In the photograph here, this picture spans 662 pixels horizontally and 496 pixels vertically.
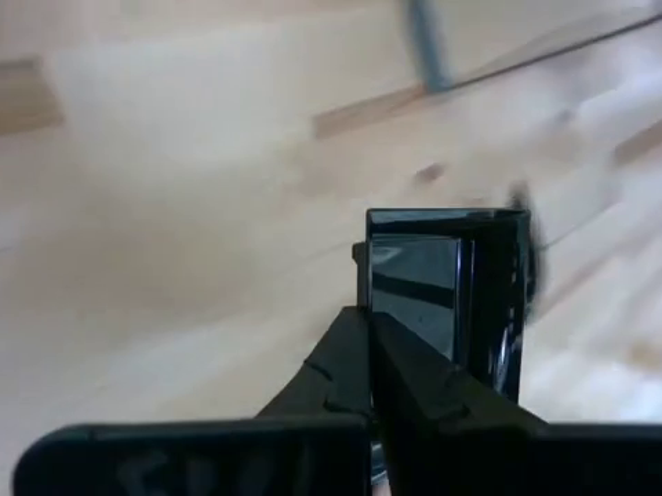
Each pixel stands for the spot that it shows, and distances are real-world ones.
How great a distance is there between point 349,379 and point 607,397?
39.9 cm

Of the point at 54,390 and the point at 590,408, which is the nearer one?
the point at 54,390

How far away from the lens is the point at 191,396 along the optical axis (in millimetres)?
184

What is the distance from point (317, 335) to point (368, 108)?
0.117 meters

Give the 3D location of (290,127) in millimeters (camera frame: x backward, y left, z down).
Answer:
(-203, 19, -55)

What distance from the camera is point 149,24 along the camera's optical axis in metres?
0.169

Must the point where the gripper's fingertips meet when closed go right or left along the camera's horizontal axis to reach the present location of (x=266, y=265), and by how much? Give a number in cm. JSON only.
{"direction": "left", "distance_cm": 3.9}

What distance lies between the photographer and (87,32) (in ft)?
0.519

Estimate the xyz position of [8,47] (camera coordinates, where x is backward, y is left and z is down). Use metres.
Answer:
(-0.147, 0.106, -0.066)

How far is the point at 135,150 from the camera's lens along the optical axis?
0.169m

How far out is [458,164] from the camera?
10.39 inches

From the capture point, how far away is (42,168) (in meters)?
0.153

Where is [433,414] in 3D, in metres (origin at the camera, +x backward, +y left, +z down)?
(-0.061, -0.014, 0.023)

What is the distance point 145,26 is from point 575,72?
0.982ft

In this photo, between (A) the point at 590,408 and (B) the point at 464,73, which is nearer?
(B) the point at 464,73

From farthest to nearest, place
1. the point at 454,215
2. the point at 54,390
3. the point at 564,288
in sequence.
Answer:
the point at 564,288 > the point at 54,390 > the point at 454,215

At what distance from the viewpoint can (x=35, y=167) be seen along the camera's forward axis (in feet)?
0.499

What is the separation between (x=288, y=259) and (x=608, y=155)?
296 mm

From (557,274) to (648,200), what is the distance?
0.152 meters

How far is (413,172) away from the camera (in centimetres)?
24.5

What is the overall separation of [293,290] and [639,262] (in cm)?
34.6

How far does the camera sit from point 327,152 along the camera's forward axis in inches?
8.46

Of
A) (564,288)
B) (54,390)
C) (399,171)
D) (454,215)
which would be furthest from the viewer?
(564,288)

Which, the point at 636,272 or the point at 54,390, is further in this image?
the point at 636,272

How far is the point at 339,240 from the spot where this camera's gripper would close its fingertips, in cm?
11.4

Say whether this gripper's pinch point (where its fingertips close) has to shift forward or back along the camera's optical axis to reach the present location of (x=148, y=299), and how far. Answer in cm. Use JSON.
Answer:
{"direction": "forward", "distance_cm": 6.4}

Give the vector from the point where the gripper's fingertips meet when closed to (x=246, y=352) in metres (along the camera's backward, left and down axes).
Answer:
(-0.087, 0.048, 0.026)
